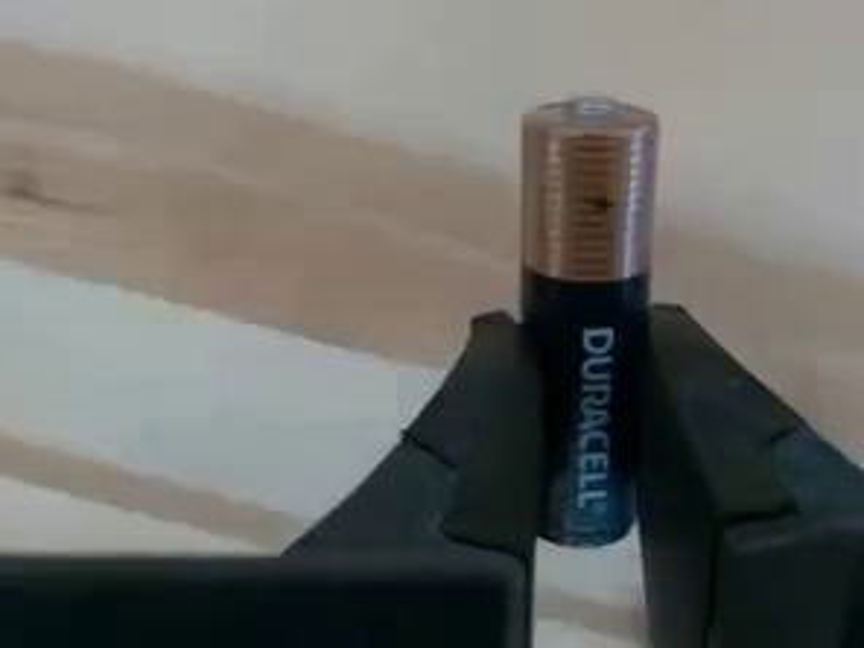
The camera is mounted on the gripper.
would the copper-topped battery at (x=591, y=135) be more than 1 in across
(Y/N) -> N
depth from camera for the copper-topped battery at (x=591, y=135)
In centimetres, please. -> 9.2 cm
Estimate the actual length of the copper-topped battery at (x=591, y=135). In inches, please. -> 0.7 in
